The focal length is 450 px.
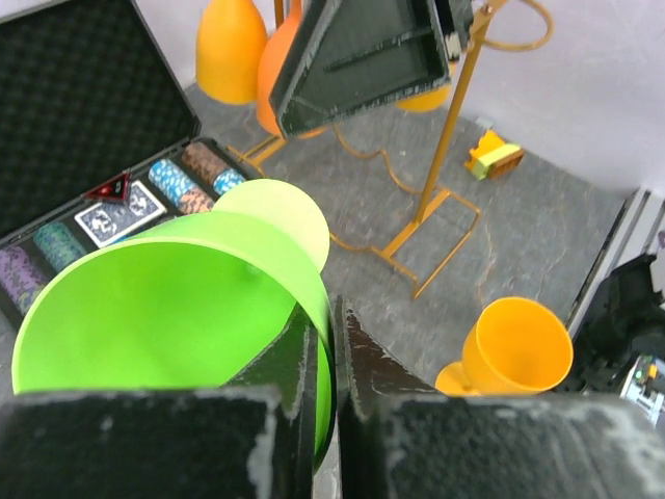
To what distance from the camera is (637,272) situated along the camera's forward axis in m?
0.46

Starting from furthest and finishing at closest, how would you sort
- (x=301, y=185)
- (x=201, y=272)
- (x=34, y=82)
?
(x=301, y=185) → (x=34, y=82) → (x=201, y=272)

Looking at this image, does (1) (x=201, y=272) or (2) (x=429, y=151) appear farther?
(2) (x=429, y=151)

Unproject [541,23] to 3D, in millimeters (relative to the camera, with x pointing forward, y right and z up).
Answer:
(652, 309, 333)

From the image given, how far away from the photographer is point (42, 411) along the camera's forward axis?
0.108 feet

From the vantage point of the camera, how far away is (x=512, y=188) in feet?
2.30

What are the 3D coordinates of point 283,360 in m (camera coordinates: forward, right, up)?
(0.092, -0.010, -0.023)

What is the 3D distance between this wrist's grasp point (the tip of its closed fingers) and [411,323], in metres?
0.43

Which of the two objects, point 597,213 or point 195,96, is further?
point 195,96

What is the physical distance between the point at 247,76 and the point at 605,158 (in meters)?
0.59

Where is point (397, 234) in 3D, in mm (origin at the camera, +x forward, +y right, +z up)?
(640, 93, 21)

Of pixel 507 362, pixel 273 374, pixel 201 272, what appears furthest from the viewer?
pixel 507 362

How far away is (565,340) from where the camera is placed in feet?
1.26

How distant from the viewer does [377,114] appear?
0.78 meters

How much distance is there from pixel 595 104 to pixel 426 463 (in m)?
0.79

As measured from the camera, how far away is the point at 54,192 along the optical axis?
1.856 feet

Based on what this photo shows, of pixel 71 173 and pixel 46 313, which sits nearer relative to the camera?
pixel 46 313

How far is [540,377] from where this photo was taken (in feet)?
1.30

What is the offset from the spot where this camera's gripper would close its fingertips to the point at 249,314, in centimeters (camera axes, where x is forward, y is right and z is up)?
(2.9, -3.3, -0.7)

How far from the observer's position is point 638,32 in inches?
22.97

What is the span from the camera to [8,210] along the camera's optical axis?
0.54 m

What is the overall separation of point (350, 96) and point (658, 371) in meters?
0.57

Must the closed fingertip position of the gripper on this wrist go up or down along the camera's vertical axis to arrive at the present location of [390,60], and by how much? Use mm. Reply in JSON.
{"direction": "up", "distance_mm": 104}

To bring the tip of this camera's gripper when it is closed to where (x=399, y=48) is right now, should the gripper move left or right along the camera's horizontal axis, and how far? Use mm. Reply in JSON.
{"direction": "right", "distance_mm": 30}

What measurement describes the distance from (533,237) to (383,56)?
0.53 m

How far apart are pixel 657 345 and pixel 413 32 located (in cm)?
44.3

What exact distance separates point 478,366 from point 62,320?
340mm
